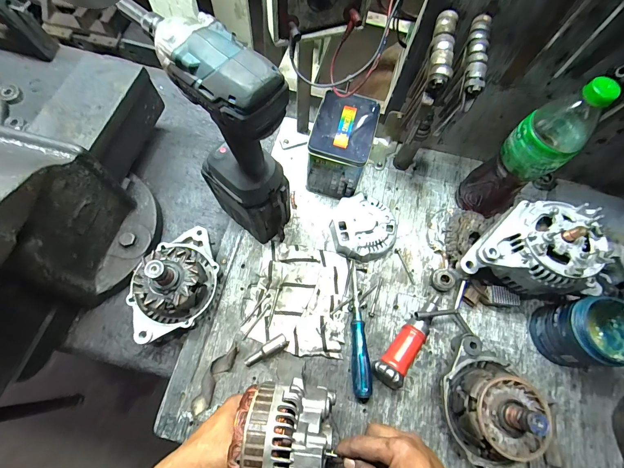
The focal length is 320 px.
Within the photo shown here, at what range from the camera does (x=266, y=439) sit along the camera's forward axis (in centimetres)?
33.1

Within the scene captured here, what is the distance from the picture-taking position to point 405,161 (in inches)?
23.34

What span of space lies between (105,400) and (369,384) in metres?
1.287

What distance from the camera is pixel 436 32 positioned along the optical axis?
38.7cm

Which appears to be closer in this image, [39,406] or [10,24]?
[39,406]

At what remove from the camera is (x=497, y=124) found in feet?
1.773

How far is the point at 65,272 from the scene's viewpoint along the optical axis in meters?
0.425

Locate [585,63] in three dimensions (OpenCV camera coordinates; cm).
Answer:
(35.8, -22.3, 41.3)

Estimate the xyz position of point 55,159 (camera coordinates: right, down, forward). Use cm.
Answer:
(-31.9, -9.3, 39.2)

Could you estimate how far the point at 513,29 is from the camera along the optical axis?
398 mm

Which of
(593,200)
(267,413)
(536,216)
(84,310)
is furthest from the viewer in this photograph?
(593,200)

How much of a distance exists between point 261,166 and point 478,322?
0.426 m

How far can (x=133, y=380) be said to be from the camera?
1305 millimetres

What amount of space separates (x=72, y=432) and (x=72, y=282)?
3.792ft

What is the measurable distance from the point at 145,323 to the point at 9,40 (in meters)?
0.713

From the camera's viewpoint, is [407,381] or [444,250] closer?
[407,381]

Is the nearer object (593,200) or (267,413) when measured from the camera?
(267,413)

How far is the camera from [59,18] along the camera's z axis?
92.9cm

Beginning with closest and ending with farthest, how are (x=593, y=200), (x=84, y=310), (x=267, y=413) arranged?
1. (x=267, y=413)
2. (x=84, y=310)
3. (x=593, y=200)

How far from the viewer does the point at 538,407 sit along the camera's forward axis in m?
0.380

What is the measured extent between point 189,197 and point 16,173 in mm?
288

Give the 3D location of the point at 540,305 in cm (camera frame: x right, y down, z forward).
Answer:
(38.4, 12.0, 53.0)

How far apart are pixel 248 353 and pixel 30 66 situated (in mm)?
788
